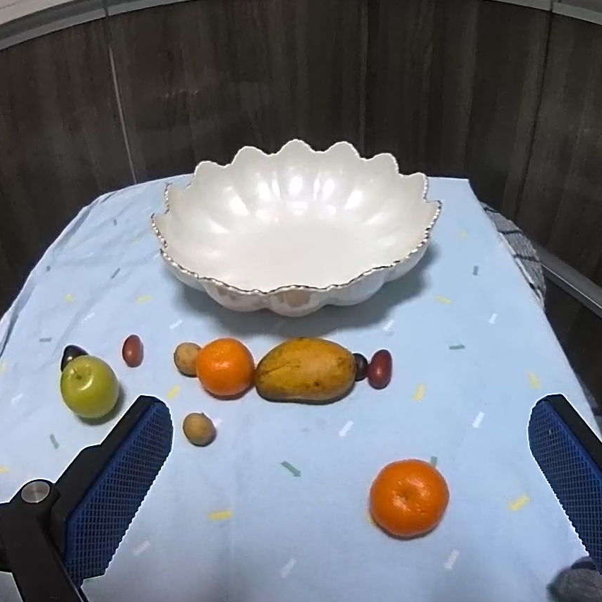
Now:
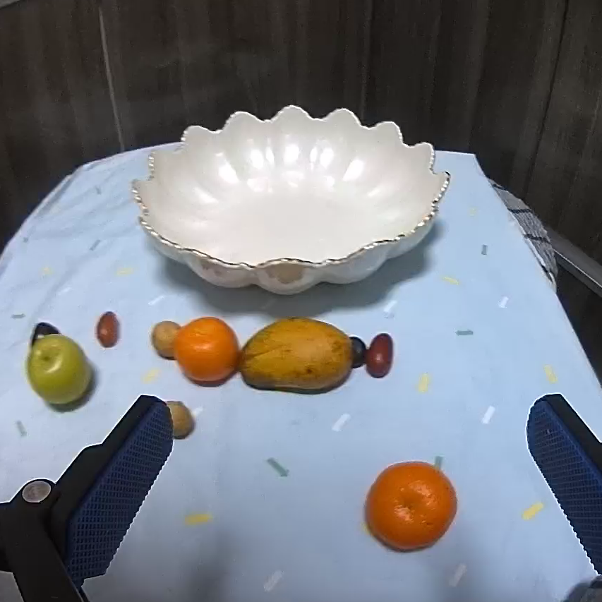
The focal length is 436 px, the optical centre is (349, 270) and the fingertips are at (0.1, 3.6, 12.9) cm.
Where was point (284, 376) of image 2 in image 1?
[294, 389]
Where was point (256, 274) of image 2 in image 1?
[268, 299]
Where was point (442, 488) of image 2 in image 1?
[434, 481]
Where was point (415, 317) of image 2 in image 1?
[412, 334]
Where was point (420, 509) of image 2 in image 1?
[415, 499]
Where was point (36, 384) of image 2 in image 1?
[69, 401]
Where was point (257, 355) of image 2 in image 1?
[270, 371]
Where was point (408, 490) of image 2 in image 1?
[405, 483]
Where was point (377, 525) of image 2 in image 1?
[378, 515]
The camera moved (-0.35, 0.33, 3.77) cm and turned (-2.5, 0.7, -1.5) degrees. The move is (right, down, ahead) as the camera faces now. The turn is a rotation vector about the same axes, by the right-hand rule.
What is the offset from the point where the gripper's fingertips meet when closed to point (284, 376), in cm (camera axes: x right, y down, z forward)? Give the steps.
Match in image 1: (294, 389)
Lens distortion: small
Without the rotation = (294, 389) rotated by (2.5, -0.7, 1.5) degrees = (286, 367)
Shift in y = 367 - 376 = -9 px, too small to triangulate
Estimated depth ≈ 27.1 cm
Right of the camera ≈ -4.2 cm
Down from the camera ≈ 6.8 cm
From the fingertips = (right, down, depth) - fingertips = (-4.2, 6.8, 27.1) - (0.1, 3.6, 12.9) = (-4.3, 3.2, 14.2) cm
Between the fingers? no
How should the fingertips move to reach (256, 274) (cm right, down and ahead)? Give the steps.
Match in image 1: (268, 299)
Lens distortion: small
Without the rotation = (268, 299) rotated by (2.5, -0.7, 1.5) degrees = (262, 278)
Shift in x = 262 - 256 = 6 px, too small to triangulate
Estimated depth ≈ 29.5 cm
Right of the camera = (x - centre x) × depth / focal length = (256 - 349) × 29.5 / 436 = -6.3 cm
Down from the camera = (y - centre y) × depth / focal length = (274 - 270) × 29.5 / 436 = 0.3 cm
From the fingertips = (right, down, depth) - fingertips = (-6.3, 0.3, 29.5) - (0.1, 3.6, 12.9) = (-6.4, -3.3, 16.6) cm
Between the fingers? no
